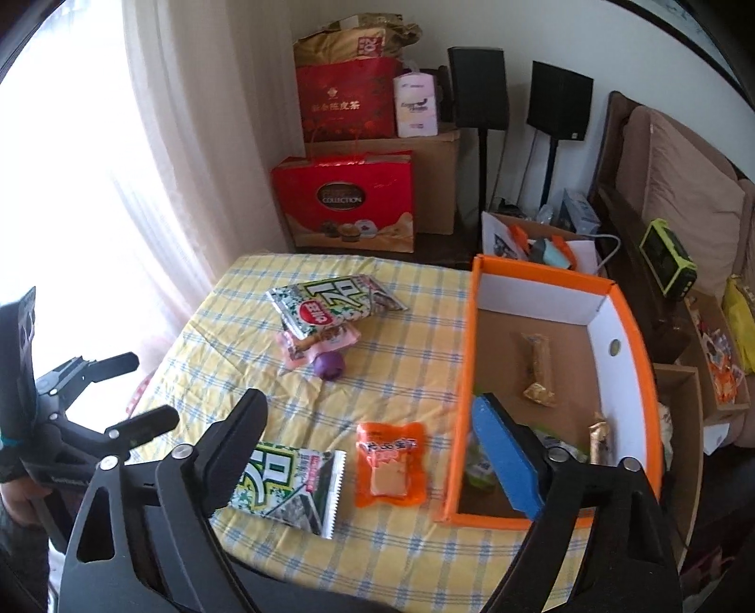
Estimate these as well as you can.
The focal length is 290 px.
Q: The camera defines the axes x forward, y left, z up. What's the position of the orange packet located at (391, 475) relative to it in meters?
A: (0.210, -0.018, -0.132)
Q: In meters, what is the displacement from the camera's optical center to the purple ball? Use the axes x forward, y left, z up.
A: (0.274, 0.039, -0.050)
